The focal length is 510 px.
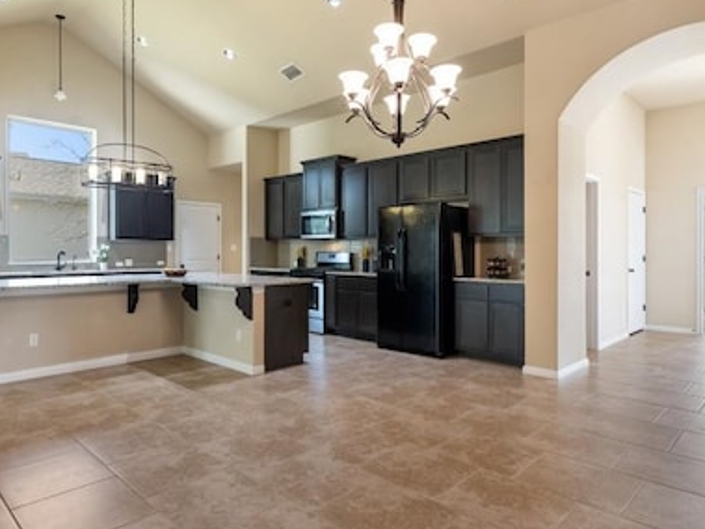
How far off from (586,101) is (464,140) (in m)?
1.68

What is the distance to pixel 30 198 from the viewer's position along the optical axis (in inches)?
280

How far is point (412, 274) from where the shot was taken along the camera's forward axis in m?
6.09

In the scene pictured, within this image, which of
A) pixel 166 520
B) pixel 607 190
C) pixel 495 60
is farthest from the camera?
pixel 607 190

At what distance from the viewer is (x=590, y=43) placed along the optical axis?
4600mm

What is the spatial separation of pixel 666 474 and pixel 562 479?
63 cm

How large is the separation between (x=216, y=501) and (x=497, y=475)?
1531mm

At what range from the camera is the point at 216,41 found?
652 cm

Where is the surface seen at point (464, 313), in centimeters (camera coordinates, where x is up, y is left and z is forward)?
(-56, -126, 592)

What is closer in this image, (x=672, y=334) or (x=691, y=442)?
(x=691, y=442)

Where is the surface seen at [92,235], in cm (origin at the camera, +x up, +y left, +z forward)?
(47, 418, 781)

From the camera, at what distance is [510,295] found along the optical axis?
18.1ft

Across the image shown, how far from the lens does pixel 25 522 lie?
7.50ft

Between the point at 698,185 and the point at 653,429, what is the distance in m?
5.55

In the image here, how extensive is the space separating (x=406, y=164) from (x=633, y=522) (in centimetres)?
496

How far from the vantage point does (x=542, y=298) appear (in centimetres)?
505

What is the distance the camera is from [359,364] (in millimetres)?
5561

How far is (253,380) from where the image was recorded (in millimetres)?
4756

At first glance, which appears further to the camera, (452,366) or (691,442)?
(452,366)

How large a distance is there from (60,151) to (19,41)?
5.22 ft

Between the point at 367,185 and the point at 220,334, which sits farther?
the point at 367,185

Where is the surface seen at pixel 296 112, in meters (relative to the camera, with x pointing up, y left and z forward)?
(2.30, 0.87, 7.55)

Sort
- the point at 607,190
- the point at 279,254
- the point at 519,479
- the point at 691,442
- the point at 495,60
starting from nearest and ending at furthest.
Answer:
1. the point at 519,479
2. the point at 691,442
3. the point at 495,60
4. the point at 607,190
5. the point at 279,254
